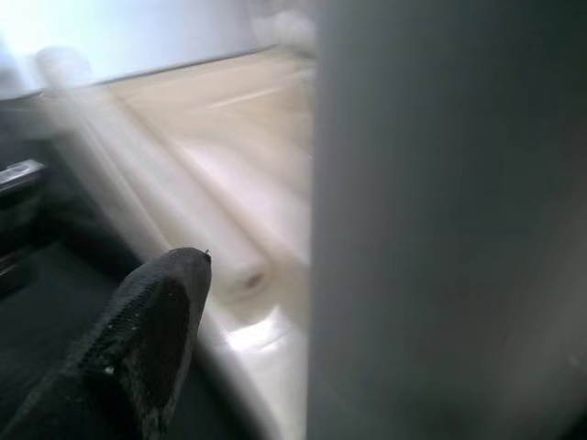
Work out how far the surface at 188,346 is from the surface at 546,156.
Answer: Estimated: 0.082 m.
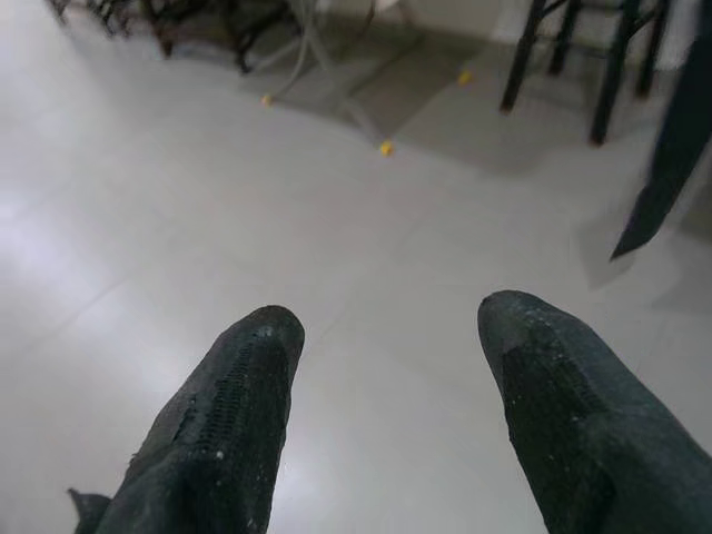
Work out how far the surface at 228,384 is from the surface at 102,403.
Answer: Estimated: 1.026 m.
